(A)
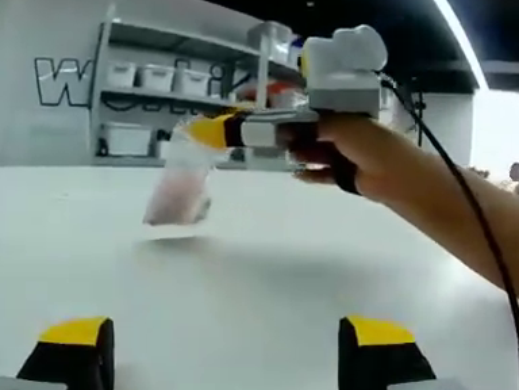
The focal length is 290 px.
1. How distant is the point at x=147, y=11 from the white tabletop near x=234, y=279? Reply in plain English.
About 419.5 cm.
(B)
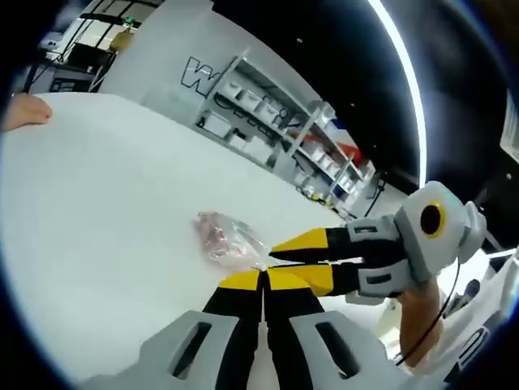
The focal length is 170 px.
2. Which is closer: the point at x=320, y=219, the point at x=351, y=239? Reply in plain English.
Pretty sure it's the point at x=351, y=239.
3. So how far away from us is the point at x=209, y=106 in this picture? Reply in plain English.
Roughly 328.2 cm.
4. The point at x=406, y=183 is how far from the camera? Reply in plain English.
Looks like 449.5 cm.
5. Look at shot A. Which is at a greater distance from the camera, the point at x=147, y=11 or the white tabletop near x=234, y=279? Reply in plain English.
My answer is the point at x=147, y=11.
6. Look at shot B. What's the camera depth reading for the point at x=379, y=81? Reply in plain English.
Roughly 226.0 cm from the viewpoint.
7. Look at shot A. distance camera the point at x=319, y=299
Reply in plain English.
I'd estimate 21.2 cm.
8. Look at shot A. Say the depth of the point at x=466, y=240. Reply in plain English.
That's 19.1 cm.
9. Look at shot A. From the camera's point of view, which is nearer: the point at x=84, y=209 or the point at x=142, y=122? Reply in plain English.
The point at x=84, y=209 is closest.
